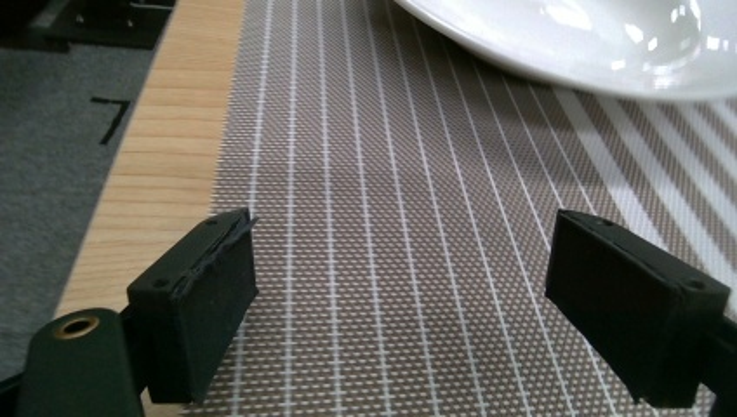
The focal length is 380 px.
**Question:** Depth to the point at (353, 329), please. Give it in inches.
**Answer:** 4.2 inches.

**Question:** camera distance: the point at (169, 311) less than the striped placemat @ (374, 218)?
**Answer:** Yes.

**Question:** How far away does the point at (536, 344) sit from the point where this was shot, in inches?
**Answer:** Close to 4.4 inches.

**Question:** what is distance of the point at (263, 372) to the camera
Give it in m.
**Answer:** Approximately 0.098 meters.

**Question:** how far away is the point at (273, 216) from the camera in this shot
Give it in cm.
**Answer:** Looks like 12.4 centimeters.

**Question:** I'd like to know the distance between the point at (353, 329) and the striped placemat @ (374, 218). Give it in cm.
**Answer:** Just about 3.9 centimeters.

